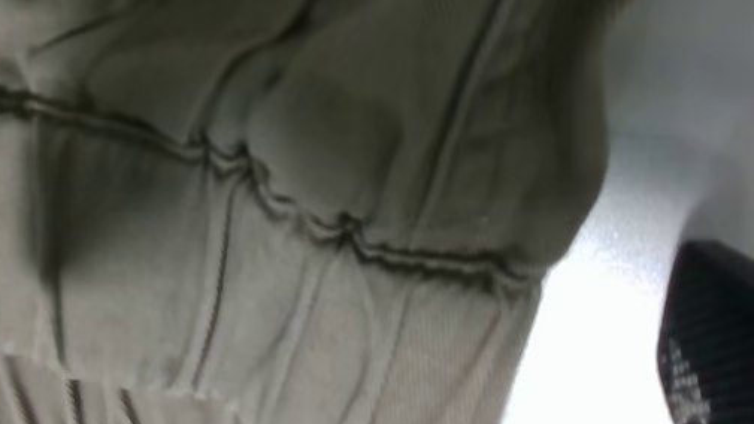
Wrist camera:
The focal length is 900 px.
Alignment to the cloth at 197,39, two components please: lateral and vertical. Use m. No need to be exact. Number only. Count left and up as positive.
(+0.02, +0.04)
